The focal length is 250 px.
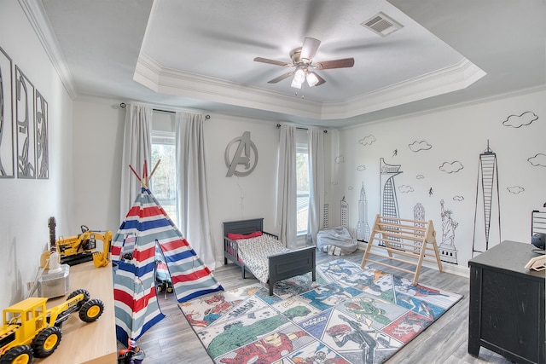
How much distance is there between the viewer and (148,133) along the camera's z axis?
3.52 metres

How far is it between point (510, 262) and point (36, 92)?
11.8 ft

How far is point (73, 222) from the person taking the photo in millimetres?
3184

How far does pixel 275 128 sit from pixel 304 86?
4.07 feet

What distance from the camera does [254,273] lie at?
10.8ft

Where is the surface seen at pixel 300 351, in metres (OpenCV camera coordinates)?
(0.23, 1.43, 2.14)

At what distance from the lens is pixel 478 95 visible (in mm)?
3303

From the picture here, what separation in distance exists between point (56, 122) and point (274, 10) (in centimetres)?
212

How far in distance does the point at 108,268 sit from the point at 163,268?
1.74m

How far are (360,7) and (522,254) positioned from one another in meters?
2.46

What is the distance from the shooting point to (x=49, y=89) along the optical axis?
1.98 m

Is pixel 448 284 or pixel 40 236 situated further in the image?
pixel 448 284

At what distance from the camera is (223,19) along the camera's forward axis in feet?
7.01

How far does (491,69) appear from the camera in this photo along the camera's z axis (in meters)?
2.55

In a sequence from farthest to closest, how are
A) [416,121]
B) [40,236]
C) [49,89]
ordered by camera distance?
[416,121] → [49,89] → [40,236]

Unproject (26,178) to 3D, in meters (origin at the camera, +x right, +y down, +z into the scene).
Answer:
(-1.37, -0.02, 1.40)

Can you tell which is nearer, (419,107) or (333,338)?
(333,338)

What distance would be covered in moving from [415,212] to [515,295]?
2510 millimetres

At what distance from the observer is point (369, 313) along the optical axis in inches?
107

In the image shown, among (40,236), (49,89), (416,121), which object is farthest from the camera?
(416,121)

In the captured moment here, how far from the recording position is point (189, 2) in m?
1.92

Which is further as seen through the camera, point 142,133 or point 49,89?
point 142,133

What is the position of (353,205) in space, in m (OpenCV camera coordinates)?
(1.68, 0.50, 5.28)
